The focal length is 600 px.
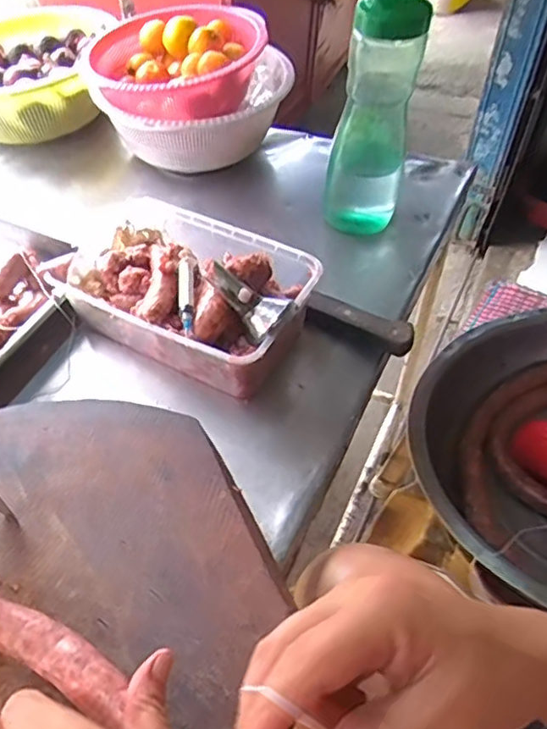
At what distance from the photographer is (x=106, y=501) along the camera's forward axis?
0.42 m

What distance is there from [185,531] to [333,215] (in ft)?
1.57

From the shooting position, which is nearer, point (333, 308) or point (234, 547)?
point (234, 547)

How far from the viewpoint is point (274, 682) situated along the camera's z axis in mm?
225

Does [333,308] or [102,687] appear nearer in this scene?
[102,687]

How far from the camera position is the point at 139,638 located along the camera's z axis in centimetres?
36.2

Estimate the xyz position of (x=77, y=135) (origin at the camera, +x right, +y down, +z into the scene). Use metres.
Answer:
(-0.295, -0.344, 0.895)

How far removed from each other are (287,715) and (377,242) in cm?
60.1

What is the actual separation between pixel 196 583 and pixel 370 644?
181mm

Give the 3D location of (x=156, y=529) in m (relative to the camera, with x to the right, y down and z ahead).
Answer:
(-0.082, 0.115, 0.410)

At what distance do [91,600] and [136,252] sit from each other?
0.37 m

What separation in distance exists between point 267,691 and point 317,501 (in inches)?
12.43

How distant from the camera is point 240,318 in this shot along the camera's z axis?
0.56m

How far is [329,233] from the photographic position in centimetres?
74.8

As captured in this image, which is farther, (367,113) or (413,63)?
(367,113)

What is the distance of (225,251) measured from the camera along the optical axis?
0.67 m

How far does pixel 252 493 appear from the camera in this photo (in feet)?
1.75

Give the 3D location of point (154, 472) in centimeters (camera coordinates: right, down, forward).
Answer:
(-8.9, 8.0, 44.0)

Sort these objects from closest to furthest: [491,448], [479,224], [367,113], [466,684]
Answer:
[466,684] < [367,113] < [491,448] < [479,224]

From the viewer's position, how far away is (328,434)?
57.0 cm

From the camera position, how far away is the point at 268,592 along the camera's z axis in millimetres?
383

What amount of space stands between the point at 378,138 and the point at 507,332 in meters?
0.32

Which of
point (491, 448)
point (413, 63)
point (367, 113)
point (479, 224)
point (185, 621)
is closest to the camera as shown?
point (185, 621)
